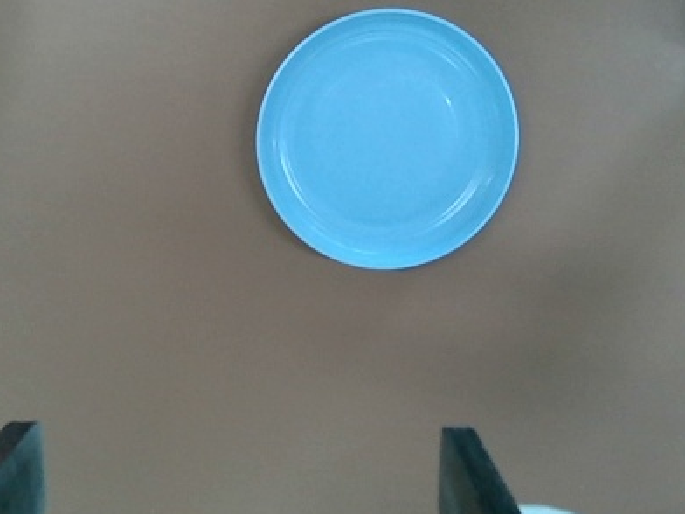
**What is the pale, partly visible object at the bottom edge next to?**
The right gripper finger

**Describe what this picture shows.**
A round blue plate lies on a plain brownish surface, with two dark gripper fingers and a sliver of a pale object at the bottom edge.

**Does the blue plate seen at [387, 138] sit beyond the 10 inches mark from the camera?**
Yes.

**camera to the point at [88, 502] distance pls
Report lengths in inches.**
23.8 inches.

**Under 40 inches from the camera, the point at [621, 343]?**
Yes.

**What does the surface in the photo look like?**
It is a plain, smooth, brownish-grey surface.

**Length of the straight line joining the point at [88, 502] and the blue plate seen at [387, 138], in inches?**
16.3 inches.

